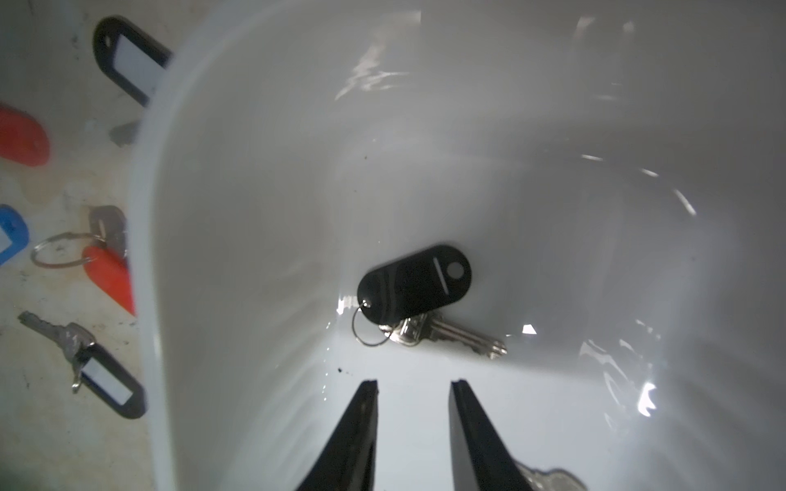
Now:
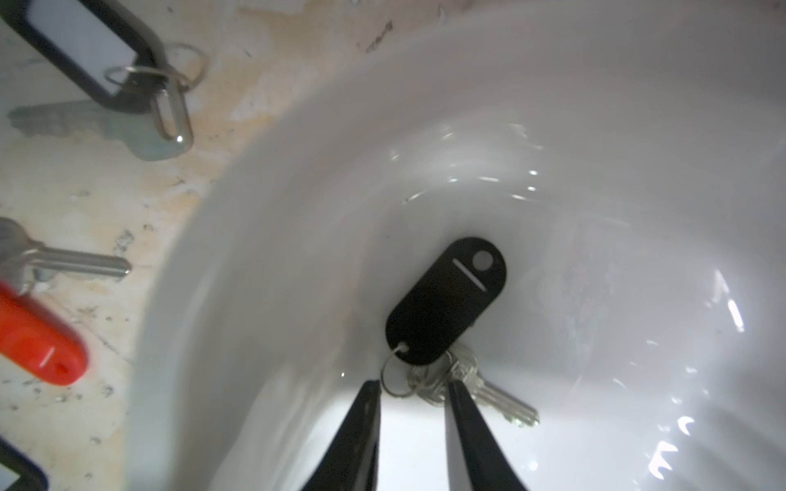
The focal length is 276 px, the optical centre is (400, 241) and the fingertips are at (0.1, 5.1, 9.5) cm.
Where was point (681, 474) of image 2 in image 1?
[666, 409]
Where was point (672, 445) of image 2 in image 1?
[656, 383]
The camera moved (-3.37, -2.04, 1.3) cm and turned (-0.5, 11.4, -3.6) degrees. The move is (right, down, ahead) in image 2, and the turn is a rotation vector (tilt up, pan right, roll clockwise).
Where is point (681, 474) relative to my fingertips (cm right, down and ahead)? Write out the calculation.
Match in image 1: (666, 409)
Lens distortion: small
Corrected for the turn = (666, 409) rotated by (0.5, -11.4, 3.6) degrees = (566, 394)
Disparity in x = 566 - 681 = -115 px
Pixels from centre = 566 - 400 = 166 px
Depth = (focal length * move right - pixels from centre * move ahead) / disparity = (276 * (-3.37) - 166 * 1.3) / (-115) = (-930.12 - 215.8) / (-115) = -1145.92 / (-115) = 10.0 cm
Right of the camera ≈ 10.2 cm
Down from the camera ≈ 7.9 cm
Offset = (right, down, depth) - fingertips = (10.2, 7.9, 10.0) - (0.1, 5.1, 9.5) = (10.1, 2.8, 0.5) cm
Between the fingers? no
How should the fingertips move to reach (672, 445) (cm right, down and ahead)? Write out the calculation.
Match in image 1: (656, 383)
Lens distortion: small
Corrected for the turn = (656, 383) rotated by (0.5, -11.4, 3.6) degrees = (561, 373)
Disparity in x = 561 - 672 = -111 px
Pixels from centre = 561 - 400 = 161 px
Depth = (focal length * move right - pixels from centre * move ahead) / disparity = (276 * (-3.37) - 161 * 1.3) / (-111) = (-930.12 - 209.3) / (-111) = -1139.42 / (-111) = 10.3 cm
Right of the camera ≈ 10.2 cm
Down from the camera ≈ 7.2 cm
Offset = (right, down, depth) - fingertips = (10.2, 7.2, 10.3) - (0.1, 5.1, 9.5) = (10.1, 2.1, 0.8) cm
Between the fingers? no
